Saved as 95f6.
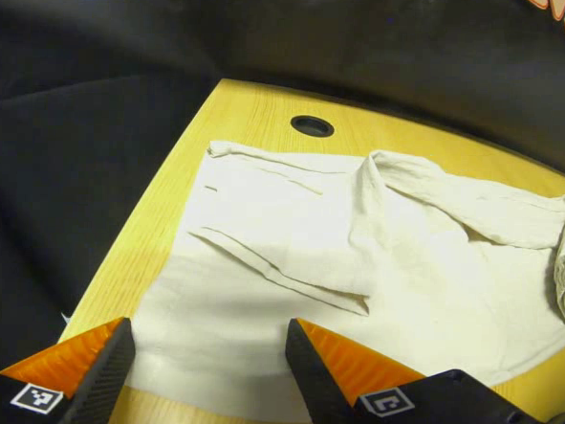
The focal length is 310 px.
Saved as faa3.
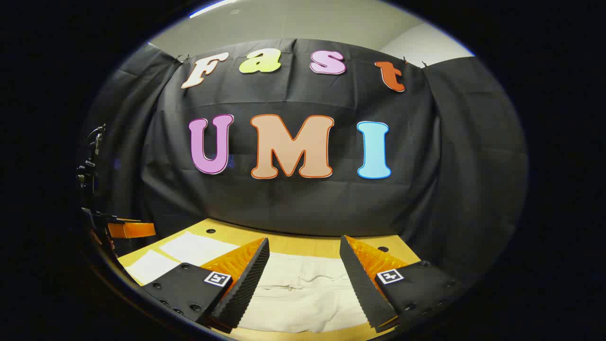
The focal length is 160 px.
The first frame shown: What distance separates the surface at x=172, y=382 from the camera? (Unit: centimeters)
11.6 cm, roughly.

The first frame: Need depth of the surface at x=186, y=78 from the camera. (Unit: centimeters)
It's about 22.4 cm away.

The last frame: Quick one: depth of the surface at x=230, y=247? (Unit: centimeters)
Maybe 49.4 cm.

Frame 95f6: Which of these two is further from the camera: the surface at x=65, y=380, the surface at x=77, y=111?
It would be the surface at x=77, y=111.

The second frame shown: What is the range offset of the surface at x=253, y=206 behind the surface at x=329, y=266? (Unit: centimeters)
By about 22.4 cm.

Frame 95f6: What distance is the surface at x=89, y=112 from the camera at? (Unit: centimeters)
Its depth is about 20.2 cm.

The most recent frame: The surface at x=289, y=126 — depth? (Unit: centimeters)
Looks like 58.1 cm.

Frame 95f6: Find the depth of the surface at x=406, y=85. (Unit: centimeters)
Approximately 23.4 cm.

